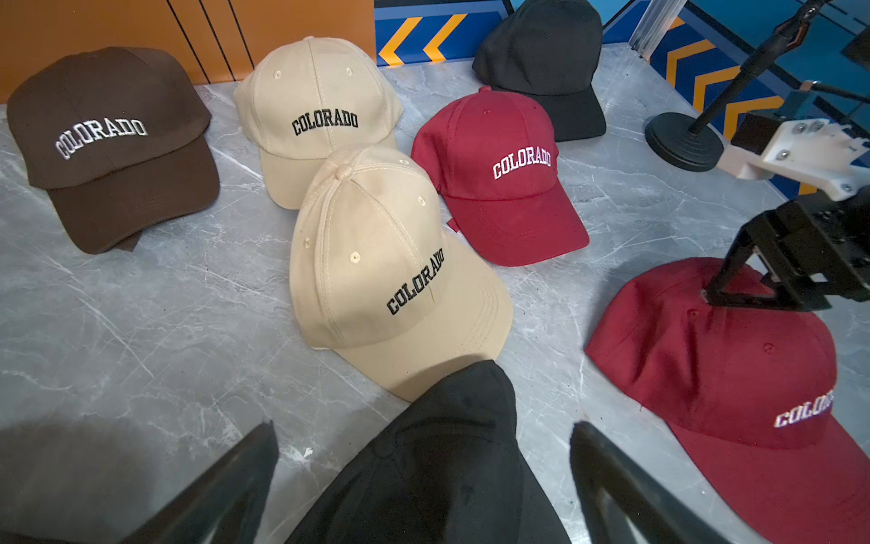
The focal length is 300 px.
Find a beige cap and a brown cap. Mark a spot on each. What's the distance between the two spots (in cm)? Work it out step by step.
Beige cap: at (315, 99), depth ≈ 35.3 cm
Brown cap: at (110, 118), depth ≈ 31.2 cm
Difference in the image plane ≈ 20.1 cm
Depth difference = 35.3 - 31.2 = 4.1 cm
Straight-line distance = sqrt(difference in the image plane^2 + depth difference^2) = sqrt(20.1^2 + 4.1^2) = 20.5 cm
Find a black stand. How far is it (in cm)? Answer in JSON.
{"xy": [681, 138], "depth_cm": 47.4}
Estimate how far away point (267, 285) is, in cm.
32.6
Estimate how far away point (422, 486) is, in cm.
20.3
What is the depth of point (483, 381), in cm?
25.8
